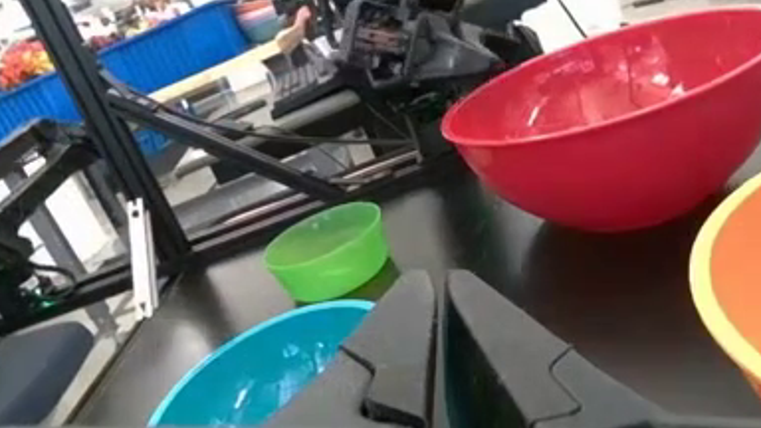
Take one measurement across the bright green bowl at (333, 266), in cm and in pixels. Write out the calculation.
Physical span ~ 10.8 cm
Opposite edges: (274, 276), (383, 233)
Apparent span = sqrt((383 - 274)**2 + (276 - 233)**2) = 117 px
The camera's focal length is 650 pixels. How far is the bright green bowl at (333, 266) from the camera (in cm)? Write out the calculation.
Distance from the camera = focal length * physical span / apparent span = 650 * 10.8 / 117 = 60.0 cm
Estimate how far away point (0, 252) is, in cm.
86.6
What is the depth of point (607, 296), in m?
0.43
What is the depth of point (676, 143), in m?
0.39
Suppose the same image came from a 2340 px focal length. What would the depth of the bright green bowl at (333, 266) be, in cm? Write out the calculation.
Distance from the camera = focal length * physical span / apparent span = 2340 * 10.8 / 117 = 216.0 cm
